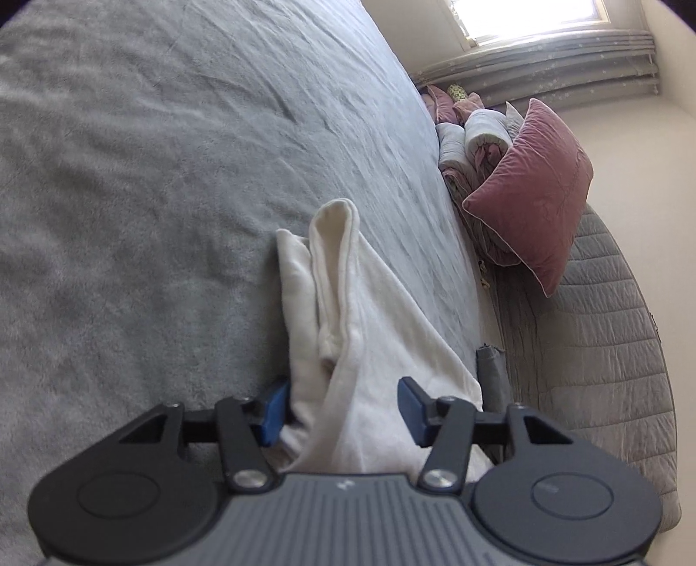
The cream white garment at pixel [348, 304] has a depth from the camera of 154mm.
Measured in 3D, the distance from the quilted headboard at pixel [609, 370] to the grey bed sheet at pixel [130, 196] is 1194mm.
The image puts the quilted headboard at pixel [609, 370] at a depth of 784mm.
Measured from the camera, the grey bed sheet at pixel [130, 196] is 98mm away.
